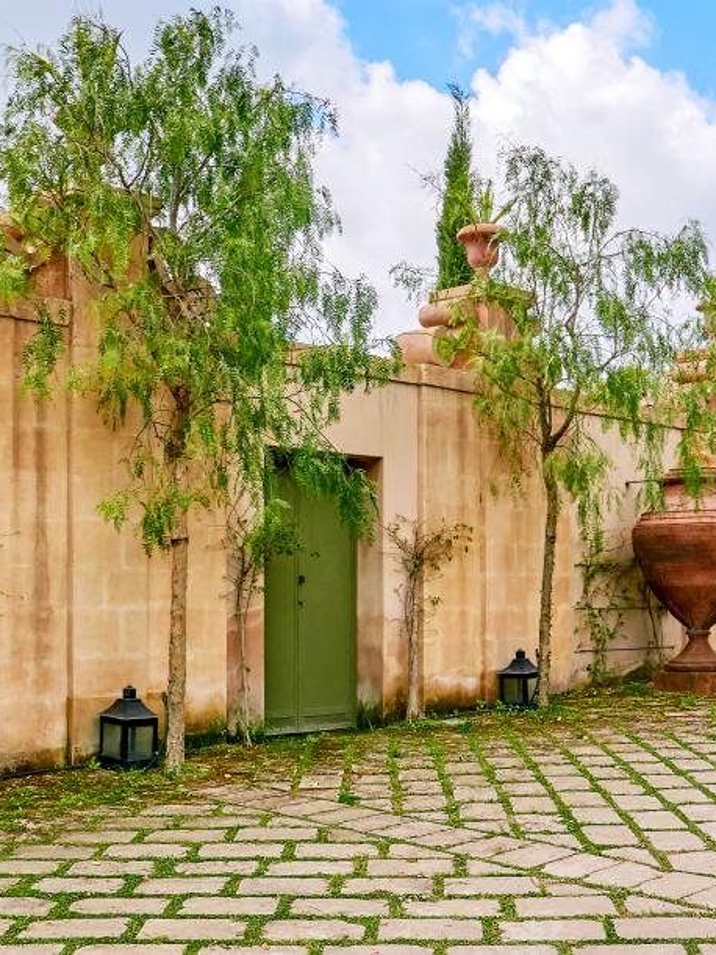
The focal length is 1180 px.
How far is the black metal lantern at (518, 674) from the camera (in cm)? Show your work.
Opposite edges: (519, 649), (519, 707)
Real size: about 39.9 cm
Apparent size = 707 - 649 = 58 px
Depth = focal length * real size / apparent size = 1180 * 39.9 / 58 = 811.8 cm
